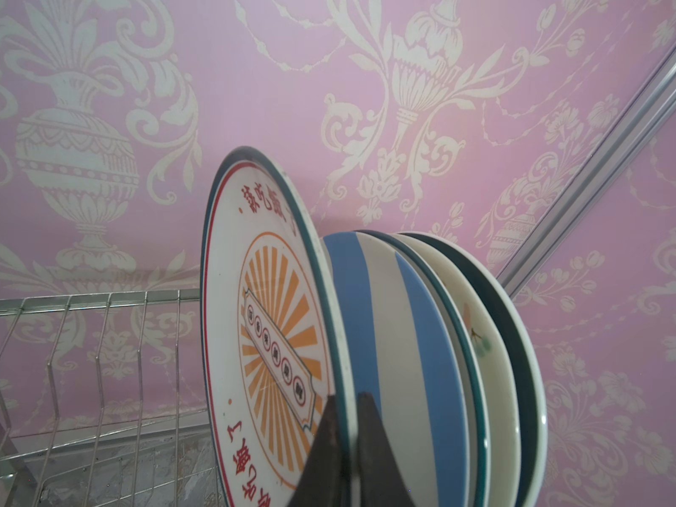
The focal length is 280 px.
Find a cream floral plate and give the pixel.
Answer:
(473, 338)

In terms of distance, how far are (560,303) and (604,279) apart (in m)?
0.071

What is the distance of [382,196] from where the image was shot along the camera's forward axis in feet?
1.150

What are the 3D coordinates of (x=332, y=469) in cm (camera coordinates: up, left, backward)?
(-4.6, 0.1, -6.5)

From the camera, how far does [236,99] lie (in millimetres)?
249

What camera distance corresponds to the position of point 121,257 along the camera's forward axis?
0.308m

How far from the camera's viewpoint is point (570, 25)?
28.3 cm

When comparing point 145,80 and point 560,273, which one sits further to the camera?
point 560,273

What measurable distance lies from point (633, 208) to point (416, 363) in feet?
1.520

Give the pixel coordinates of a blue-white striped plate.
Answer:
(378, 334)

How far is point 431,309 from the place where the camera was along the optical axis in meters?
0.131

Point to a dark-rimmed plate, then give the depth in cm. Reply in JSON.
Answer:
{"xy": [511, 334], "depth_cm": 14.5}

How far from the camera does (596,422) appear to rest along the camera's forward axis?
405 millimetres

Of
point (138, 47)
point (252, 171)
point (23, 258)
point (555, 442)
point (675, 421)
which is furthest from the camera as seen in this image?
point (555, 442)

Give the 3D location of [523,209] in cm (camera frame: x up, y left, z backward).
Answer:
(6.4, -29.1, -43.4)

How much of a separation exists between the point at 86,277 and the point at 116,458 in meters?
0.274

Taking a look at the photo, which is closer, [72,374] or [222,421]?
[222,421]

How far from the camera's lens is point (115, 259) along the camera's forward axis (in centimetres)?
30.7

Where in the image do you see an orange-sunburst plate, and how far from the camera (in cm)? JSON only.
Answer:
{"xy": [274, 334], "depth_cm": 14.8}

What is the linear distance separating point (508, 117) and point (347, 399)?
37.5 centimetres

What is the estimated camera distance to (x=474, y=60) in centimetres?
28.0
